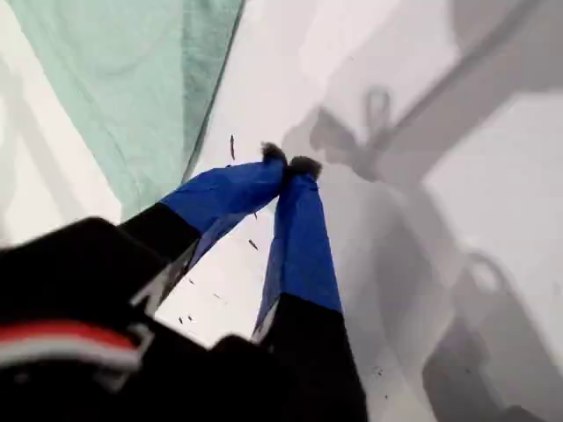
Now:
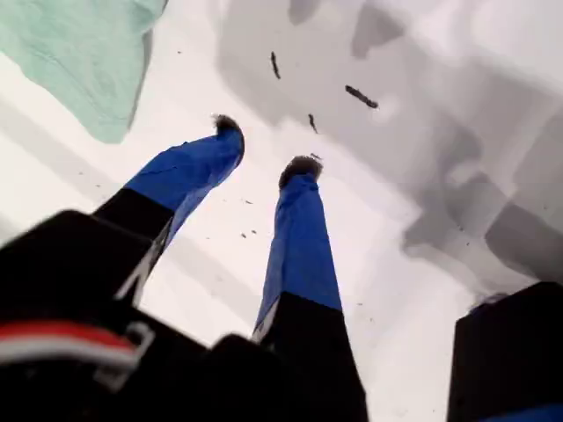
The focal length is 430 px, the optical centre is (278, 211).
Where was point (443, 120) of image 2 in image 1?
[342, 238]
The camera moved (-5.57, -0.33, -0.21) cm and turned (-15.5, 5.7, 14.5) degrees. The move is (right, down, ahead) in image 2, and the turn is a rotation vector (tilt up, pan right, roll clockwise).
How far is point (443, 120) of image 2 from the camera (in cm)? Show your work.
Same point in image 1: (342, 238)
Lens distortion: small
Corrected for the turn = (342, 238) rotated by (15.5, -5.7, -14.5) degrees = (290, 110)
Parallax in x = 290 - 443 = -153 px
Pixels from centre = 290 - 278 = 12 px
Depth = (focal length * move right - pixels from centre * move ahead) / parallax = (430 * (-5.57) - 12 * (-0.21)) / (-153) = (-2395.1 - (-2.52)) / (-153) = -2392.58 / (-153) = 15.6 cm
